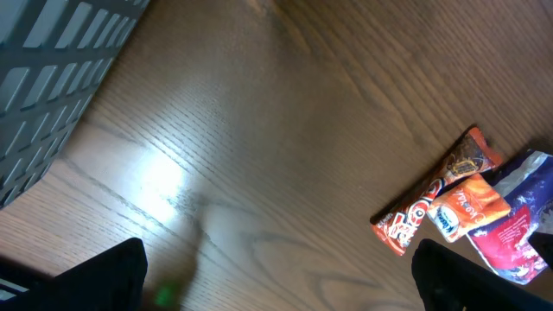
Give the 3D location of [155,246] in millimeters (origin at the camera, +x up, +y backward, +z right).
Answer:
(-110, -338, -148)

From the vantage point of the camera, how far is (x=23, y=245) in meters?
0.317

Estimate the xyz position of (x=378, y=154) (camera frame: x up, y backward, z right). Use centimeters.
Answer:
(0.2, -33.7, 12.0)

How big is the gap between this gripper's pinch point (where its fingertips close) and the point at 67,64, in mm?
159

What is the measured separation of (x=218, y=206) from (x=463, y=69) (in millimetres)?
325

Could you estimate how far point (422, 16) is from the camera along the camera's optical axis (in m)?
0.296

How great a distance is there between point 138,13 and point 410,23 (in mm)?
264

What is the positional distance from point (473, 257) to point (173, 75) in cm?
47.2

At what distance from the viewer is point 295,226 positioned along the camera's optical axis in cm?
35.3

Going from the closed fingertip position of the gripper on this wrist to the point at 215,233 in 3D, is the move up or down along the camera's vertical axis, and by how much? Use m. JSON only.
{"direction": "down", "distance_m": 0.061}

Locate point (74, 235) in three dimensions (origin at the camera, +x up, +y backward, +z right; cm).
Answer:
(-9.2, -32.1, -23.6)

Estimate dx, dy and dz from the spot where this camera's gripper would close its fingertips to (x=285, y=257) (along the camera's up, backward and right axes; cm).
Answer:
(-9.9, -27.0, 1.0)

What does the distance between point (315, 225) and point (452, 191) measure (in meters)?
0.165

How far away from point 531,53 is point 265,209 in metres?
0.362

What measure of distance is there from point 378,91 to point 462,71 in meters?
0.102

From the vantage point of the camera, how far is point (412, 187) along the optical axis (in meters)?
0.356

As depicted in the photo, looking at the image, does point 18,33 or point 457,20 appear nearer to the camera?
point 18,33

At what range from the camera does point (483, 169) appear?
1.063 feet

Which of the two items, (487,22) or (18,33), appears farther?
(487,22)

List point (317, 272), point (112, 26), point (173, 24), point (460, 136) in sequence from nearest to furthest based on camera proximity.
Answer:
1. point (112, 26)
2. point (173, 24)
3. point (460, 136)
4. point (317, 272)

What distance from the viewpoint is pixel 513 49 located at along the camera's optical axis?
319mm

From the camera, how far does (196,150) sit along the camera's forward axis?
1.014 ft

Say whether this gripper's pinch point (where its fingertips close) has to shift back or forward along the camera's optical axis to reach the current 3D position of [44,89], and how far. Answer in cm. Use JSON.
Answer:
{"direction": "forward", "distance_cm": 5.5}

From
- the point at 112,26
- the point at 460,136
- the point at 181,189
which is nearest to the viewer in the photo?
the point at 112,26

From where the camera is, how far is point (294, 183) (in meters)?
0.335

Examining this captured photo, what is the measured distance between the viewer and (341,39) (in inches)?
11.53

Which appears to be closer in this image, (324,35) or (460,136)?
(324,35)
